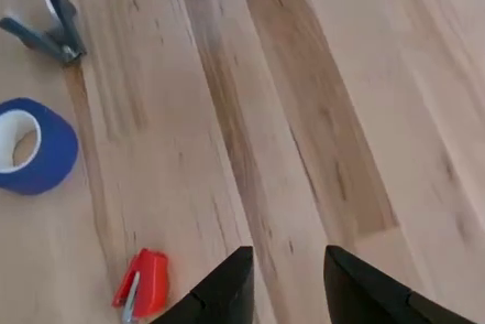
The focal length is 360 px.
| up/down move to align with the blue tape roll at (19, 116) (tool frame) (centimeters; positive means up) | +2.4 |
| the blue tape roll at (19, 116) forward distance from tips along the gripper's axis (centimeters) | 14.8 |
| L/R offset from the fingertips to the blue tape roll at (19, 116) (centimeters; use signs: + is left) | +17.4 |
